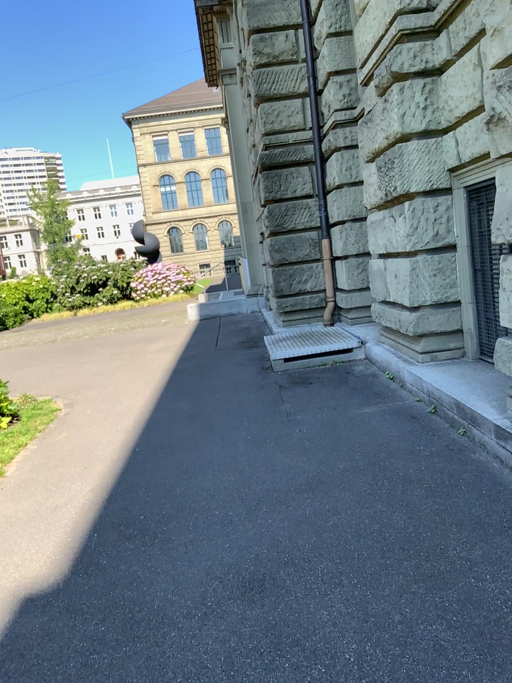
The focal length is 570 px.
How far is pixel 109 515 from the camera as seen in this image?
3.56 metres

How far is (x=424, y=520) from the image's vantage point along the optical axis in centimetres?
296

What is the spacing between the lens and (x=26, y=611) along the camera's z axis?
2643 millimetres

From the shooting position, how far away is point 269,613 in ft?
7.82

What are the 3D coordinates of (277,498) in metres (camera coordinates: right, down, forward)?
(0.14, 1.00, 3.47)

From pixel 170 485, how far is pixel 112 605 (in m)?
1.30

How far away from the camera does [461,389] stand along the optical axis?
4.42 m

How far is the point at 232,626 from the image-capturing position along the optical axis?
2.33 metres

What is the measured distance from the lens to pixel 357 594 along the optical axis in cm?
242

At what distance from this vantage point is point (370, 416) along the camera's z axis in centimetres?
478

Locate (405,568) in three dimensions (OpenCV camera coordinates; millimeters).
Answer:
(677, 1053, 2566)

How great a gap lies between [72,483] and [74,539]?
38.2 inches

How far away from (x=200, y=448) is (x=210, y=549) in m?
1.59

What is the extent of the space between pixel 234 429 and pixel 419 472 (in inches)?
70.1

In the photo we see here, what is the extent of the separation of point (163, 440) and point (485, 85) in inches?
138

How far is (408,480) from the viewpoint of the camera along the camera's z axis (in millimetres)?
3463

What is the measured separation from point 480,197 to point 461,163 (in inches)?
14.5

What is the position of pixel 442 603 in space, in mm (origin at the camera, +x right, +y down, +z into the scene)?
(755, 1080, 2293)
